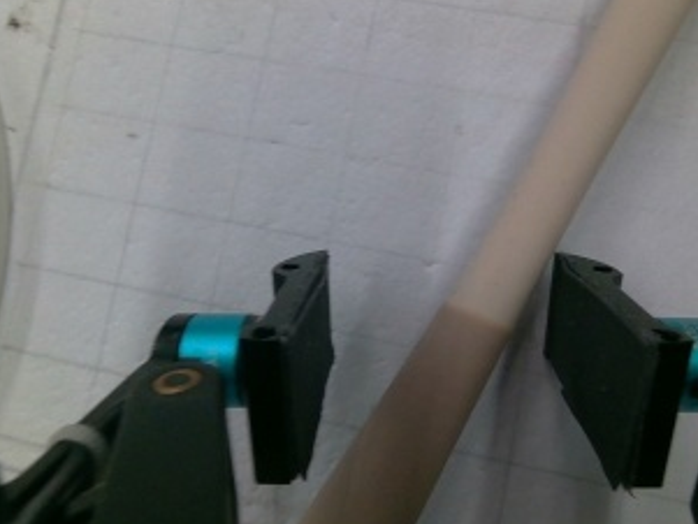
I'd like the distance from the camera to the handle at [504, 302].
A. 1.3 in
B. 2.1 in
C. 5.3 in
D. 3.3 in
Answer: D. 3.3 in
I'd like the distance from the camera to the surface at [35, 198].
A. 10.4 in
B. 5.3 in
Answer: B. 5.3 in
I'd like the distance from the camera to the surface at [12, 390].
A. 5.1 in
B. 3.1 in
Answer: A. 5.1 in
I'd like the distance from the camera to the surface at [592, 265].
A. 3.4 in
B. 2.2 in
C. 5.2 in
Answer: A. 3.4 in
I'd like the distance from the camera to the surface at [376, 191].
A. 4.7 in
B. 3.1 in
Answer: A. 4.7 in
